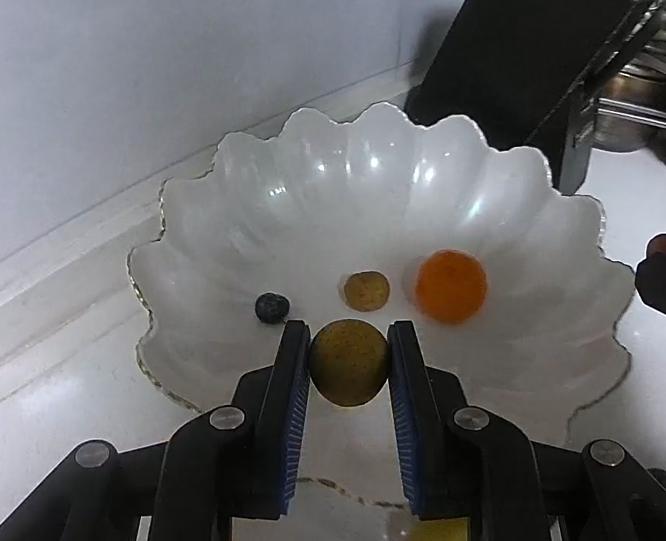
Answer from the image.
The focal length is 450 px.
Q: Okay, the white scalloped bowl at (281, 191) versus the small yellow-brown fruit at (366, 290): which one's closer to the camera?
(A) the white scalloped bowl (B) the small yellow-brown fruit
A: B
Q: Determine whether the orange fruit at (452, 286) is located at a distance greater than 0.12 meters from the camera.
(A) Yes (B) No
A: A
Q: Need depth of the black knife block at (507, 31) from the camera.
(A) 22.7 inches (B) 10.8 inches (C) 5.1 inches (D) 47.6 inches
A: B
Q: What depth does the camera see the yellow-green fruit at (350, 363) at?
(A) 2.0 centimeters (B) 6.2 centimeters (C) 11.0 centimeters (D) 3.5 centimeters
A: C
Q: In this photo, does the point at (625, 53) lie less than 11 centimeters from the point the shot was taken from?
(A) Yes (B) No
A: B
